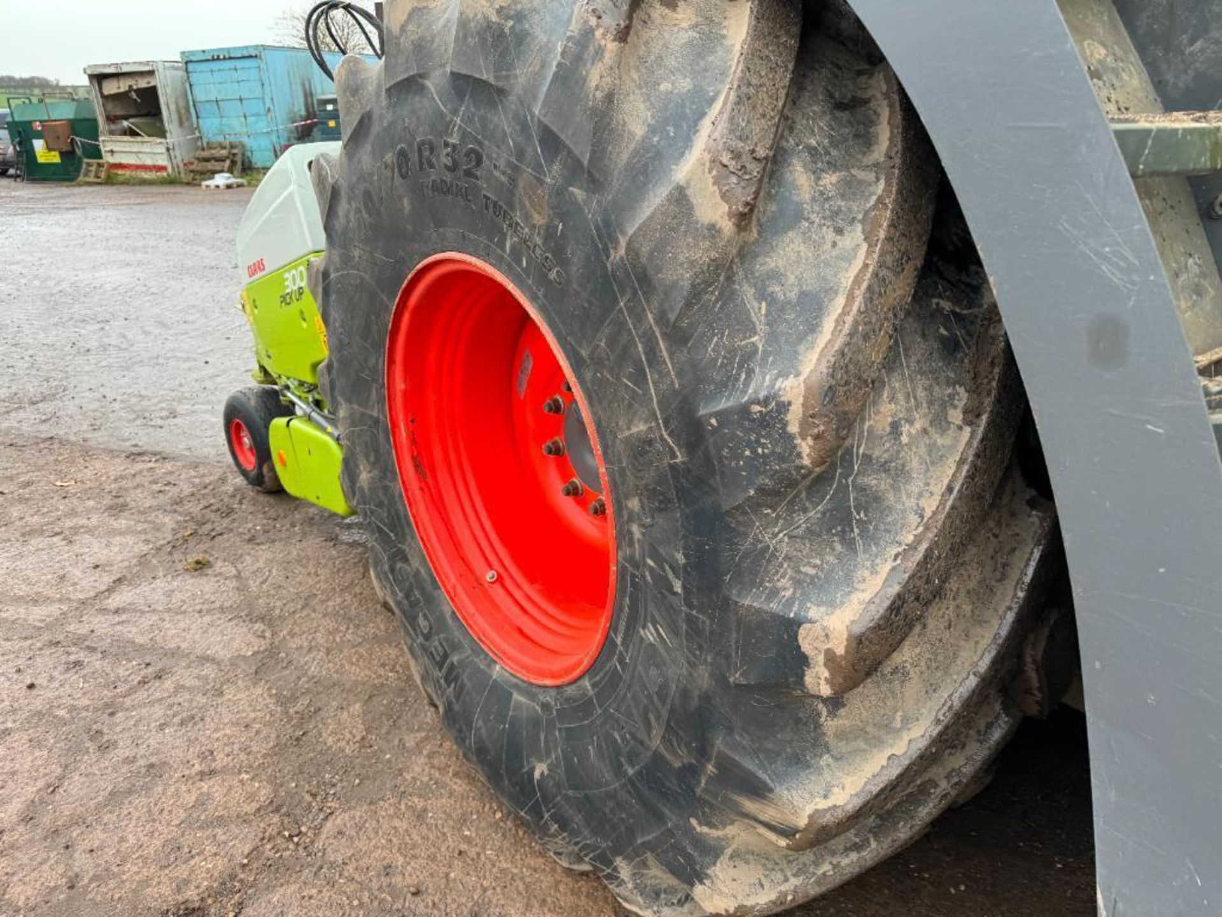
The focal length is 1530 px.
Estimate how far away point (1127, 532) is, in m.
2.025
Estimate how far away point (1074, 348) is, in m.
2.029
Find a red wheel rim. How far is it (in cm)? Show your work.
Pixel: (500, 471)
Edge pixels: (438, 258), (562, 684)
Apparent span = √((562 − 438)² + (684 − 258)²) = 444 px
Physical span ≈ 95.0 cm
Depth = focal length × physical span / apparent span = 1530 × 95.0 / 444 = 327.4 cm
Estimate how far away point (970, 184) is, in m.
2.083
